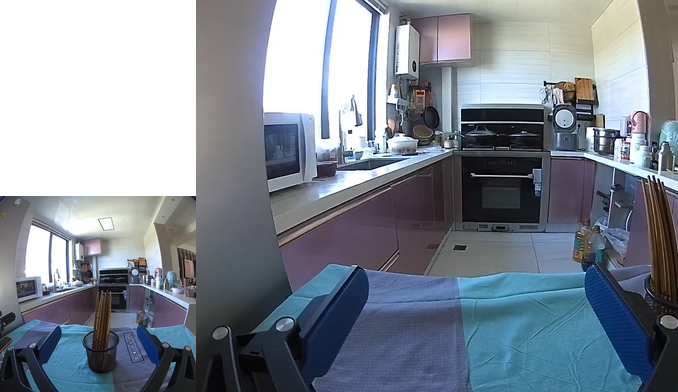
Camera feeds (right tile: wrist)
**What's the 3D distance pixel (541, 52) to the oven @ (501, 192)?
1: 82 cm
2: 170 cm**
2: 170 cm

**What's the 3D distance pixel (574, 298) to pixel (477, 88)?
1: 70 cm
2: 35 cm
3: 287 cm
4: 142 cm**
3: 287 cm

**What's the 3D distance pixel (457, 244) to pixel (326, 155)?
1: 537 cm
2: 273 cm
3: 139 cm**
3: 139 cm

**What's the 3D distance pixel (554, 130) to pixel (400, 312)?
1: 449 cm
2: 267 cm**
2: 267 cm

